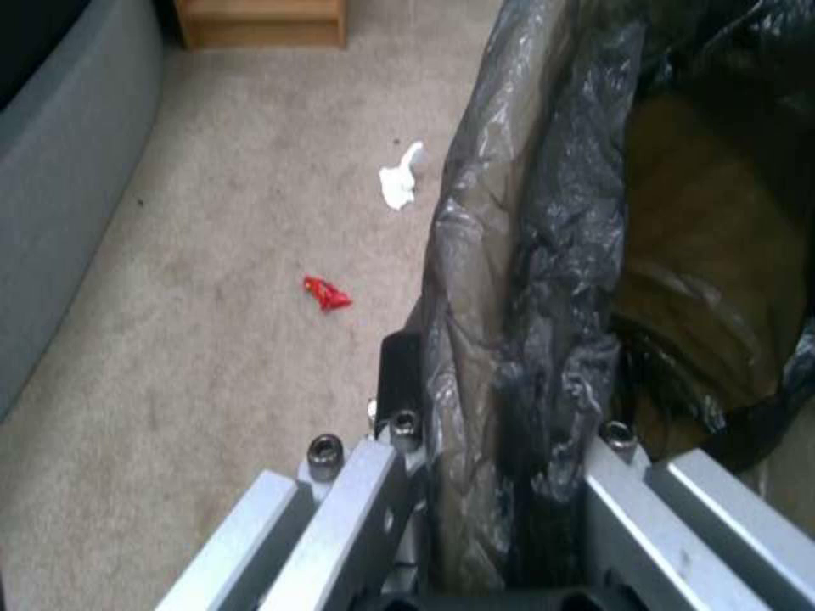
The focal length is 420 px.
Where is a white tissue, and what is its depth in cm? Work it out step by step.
Location: (397, 179)
Opposite edges: (380, 170), (414, 177)
Size in the image = sqrt((414 - 380)**2 + (177 - 170)**2) = 35 px
Actual size ~ 7.1 cm
Distance from the camera = focal length * actual size / size in the image = 420 * 7.1 / 35 = 85.2 cm
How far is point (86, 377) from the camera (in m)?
0.606
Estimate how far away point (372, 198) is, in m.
0.804
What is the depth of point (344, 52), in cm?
108.0
